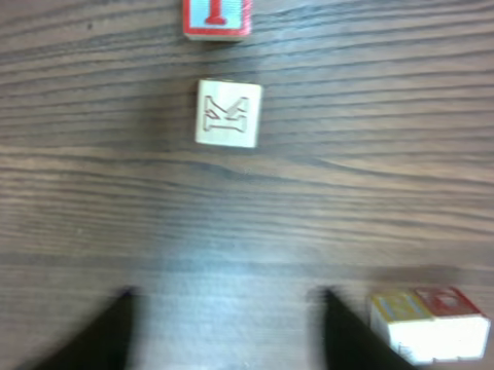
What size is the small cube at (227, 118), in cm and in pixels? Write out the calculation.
Actual span: about 2.9 cm
Edges: (225, 145), (231, 82)
Apparent span = sqrt((231 - 225)^2 + (145 - 82)^2) = 63 px
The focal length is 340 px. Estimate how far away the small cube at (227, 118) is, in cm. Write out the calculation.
Depth = focal length * actual span / apparent span = 340 * 2.9 / 63 = 15.7 cm
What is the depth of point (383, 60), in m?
0.179
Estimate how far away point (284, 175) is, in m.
0.201
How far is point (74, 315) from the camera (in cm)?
23.4
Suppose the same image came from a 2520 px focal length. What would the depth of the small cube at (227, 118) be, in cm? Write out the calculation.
Depth = focal length * actual span / apparent span = 2520 * 2.9 / 63 = 116.0 cm
